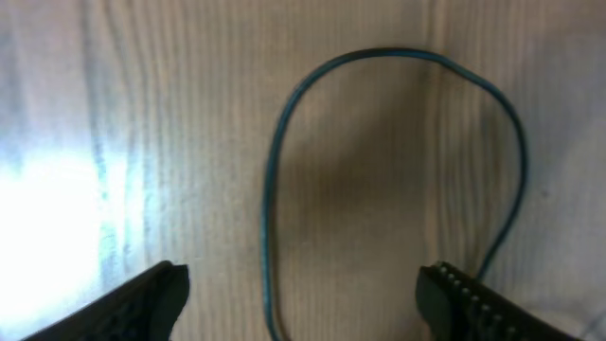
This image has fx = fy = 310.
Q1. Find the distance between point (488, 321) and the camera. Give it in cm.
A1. Around 6.9 cm.

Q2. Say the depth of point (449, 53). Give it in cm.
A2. Around 20.1 cm.

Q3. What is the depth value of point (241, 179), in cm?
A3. Around 17.7 cm.

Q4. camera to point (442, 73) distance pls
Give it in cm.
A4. Around 20.1 cm.

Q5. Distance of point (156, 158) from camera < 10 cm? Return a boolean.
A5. False

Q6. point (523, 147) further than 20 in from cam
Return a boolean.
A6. False

